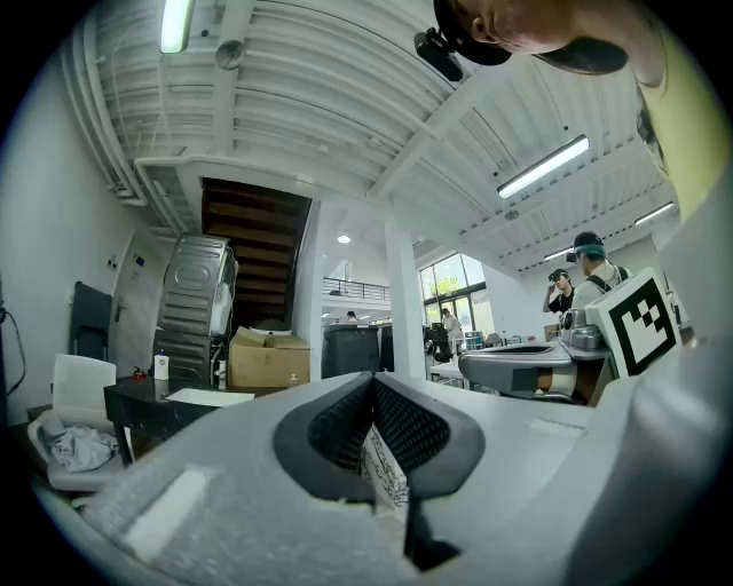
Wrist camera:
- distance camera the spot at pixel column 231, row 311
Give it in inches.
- about 57.4 in
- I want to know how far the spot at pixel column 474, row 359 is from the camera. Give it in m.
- about 0.144 m
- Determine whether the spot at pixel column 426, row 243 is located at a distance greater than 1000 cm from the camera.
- no
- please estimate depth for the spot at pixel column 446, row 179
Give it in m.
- about 1.716 m
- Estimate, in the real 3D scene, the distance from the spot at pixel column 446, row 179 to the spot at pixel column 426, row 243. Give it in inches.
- about 205.7 in
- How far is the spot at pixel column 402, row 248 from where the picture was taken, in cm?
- about 186.7 cm
